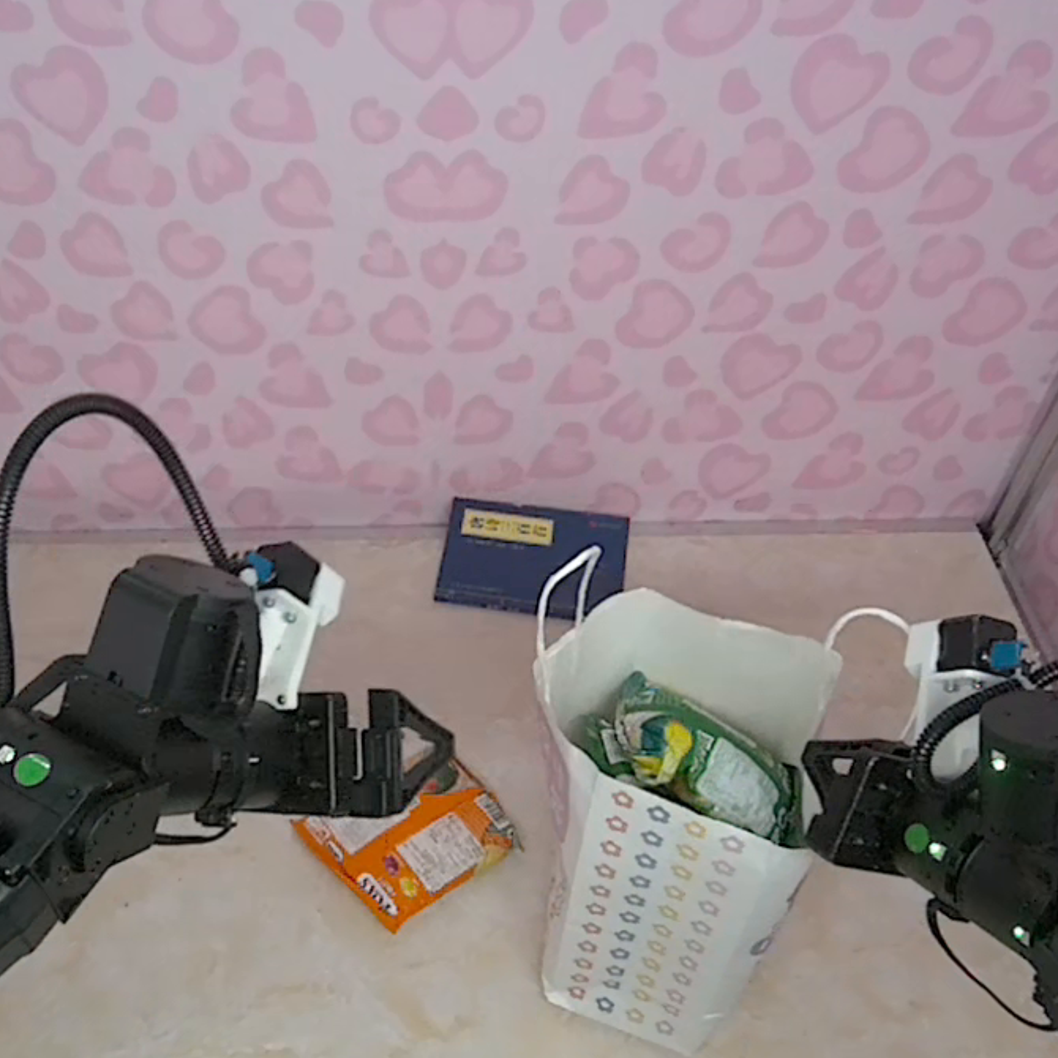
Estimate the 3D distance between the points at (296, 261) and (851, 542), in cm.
64.3
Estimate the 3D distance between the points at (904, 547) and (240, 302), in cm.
72.4
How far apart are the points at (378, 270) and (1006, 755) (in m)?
0.692
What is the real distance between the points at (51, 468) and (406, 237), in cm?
43.1
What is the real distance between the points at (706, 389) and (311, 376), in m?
0.380
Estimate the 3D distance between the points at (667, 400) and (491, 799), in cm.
43.7
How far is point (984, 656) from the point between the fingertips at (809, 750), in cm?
13.8
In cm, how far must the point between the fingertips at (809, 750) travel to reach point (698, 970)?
17.8
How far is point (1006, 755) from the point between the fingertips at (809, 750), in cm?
20.6
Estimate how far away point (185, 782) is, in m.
0.568
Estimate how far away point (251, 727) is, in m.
0.603
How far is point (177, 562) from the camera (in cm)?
56.6
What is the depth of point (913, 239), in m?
1.025
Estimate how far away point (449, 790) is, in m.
1.005
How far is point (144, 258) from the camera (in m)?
1.023
